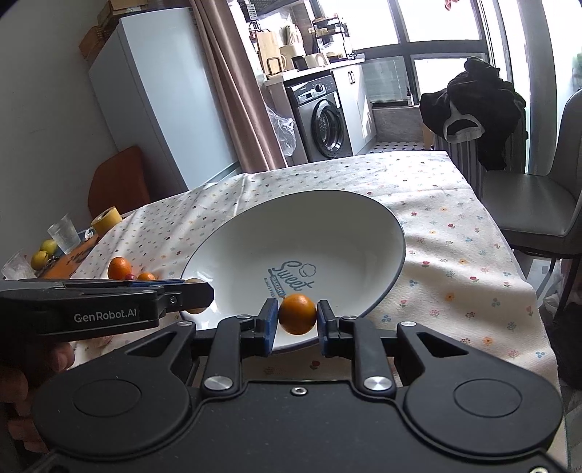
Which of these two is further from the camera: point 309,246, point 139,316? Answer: It would be point 309,246.
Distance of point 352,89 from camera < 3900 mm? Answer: Yes.
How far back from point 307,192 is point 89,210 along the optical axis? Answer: Estimated 787 mm.
